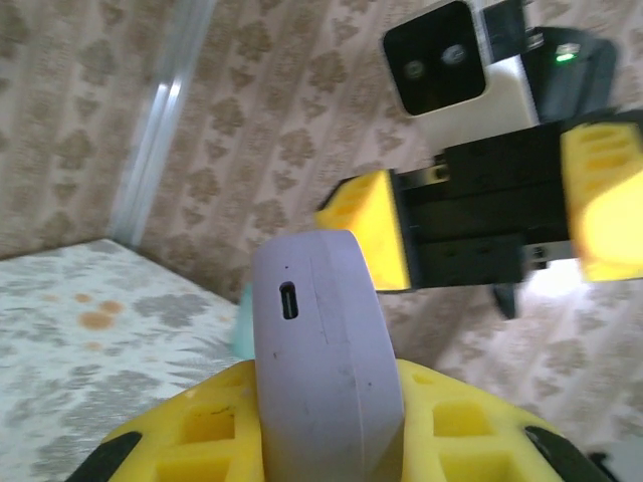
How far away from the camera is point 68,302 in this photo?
1.683 feet

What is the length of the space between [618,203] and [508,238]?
0.079 metres

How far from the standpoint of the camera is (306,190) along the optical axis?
2.281ft

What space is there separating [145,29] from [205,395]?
703mm

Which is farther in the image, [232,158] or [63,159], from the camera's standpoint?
[232,158]

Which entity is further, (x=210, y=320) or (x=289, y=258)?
(x=210, y=320)

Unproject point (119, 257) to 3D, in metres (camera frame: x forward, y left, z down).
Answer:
(0.681, 0.361, 0.028)

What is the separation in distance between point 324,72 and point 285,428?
0.674 meters

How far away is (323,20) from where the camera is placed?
646 mm

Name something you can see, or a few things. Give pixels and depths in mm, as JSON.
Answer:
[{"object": "lilac case", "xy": [322, 351], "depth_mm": 67}, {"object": "small charging port", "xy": [289, 301], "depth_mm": 78}]

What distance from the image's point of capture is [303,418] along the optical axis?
62 millimetres

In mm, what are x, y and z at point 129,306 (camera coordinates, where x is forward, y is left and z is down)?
(560, 282, 94)

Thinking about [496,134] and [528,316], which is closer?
[496,134]

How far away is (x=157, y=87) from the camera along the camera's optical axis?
689 millimetres

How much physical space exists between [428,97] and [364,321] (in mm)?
141

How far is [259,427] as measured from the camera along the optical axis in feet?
0.212

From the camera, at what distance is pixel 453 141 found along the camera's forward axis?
0.630ft

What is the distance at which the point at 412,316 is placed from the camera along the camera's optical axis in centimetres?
69.2
